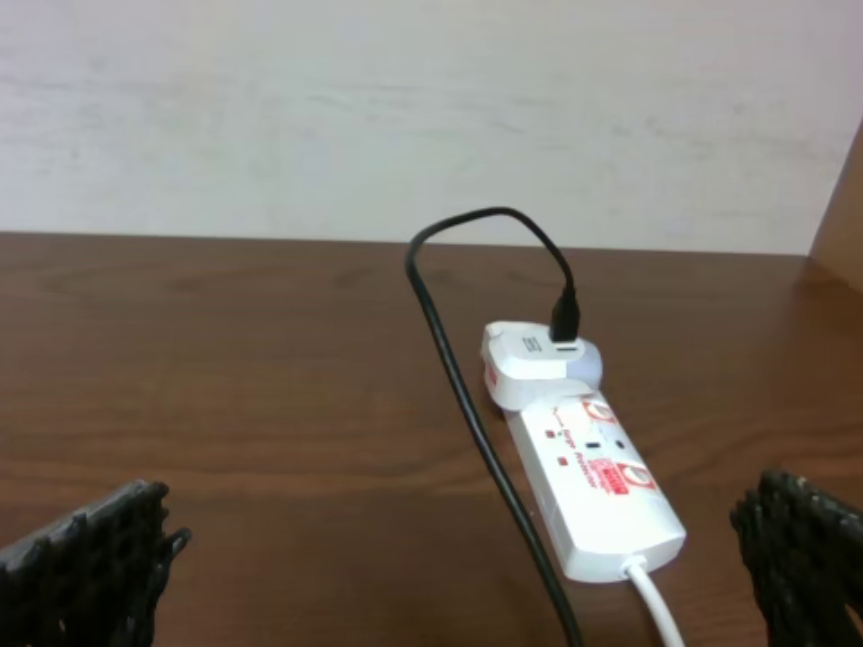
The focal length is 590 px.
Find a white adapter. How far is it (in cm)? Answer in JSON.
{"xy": [615, 529], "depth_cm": 28.0}
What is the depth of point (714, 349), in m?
0.49
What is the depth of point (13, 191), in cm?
55.0
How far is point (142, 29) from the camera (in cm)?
49.9
